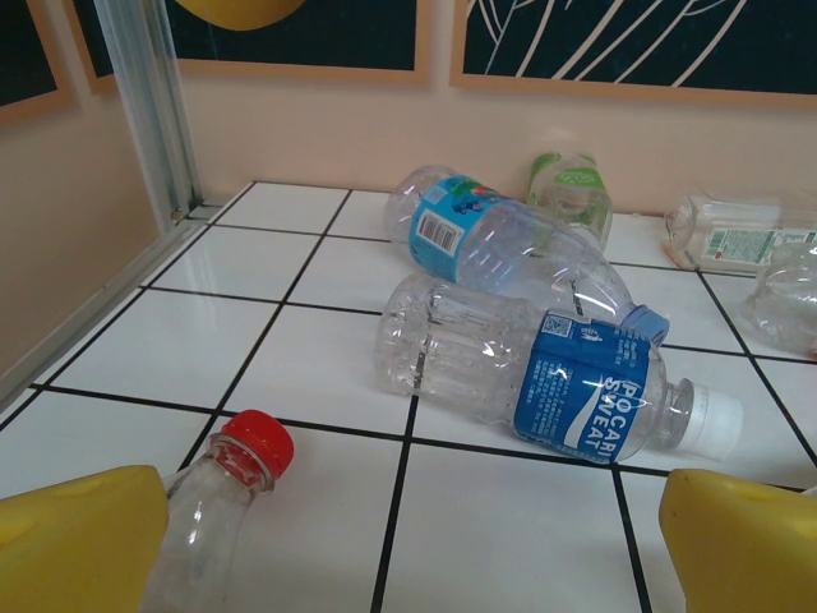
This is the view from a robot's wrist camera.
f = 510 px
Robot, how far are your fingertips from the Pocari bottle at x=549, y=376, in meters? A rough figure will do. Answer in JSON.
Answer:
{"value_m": 0.13}
